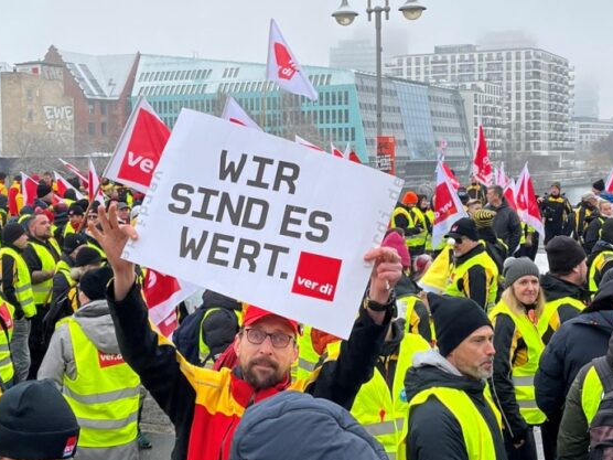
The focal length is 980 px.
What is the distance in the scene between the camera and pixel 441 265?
733 cm

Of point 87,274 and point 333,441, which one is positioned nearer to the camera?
point 333,441

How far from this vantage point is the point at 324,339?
18.9 ft

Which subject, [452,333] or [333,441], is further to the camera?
[452,333]

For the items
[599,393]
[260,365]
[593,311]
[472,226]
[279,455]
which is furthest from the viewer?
[472,226]

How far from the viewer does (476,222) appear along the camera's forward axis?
12575 millimetres

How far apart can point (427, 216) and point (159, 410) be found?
9661 mm

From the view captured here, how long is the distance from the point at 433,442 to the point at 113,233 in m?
1.57

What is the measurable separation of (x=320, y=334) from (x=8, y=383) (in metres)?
3.48

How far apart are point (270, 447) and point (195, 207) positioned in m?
1.92

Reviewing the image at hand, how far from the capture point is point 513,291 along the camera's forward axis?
21.3 feet

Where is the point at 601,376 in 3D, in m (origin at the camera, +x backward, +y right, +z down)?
(-4.57, 1.38, 0.69)

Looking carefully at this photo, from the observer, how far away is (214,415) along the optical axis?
374 centimetres

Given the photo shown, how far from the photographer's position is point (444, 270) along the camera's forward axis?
7294mm

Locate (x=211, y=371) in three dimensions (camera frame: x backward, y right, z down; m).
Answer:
(-3.84, -0.38, 0.56)

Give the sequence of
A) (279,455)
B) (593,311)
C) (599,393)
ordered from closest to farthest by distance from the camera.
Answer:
(279,455) → (599,393) → (593,311)

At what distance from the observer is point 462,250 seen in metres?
9.56

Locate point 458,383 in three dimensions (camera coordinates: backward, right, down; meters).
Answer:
(-4.22, 0.66, 0.66)

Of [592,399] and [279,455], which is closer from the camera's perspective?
[279,455]

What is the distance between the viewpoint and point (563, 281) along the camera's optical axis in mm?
6773

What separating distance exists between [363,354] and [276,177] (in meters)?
0.77

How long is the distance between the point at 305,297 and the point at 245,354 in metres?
0.35

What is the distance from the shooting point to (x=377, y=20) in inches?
808
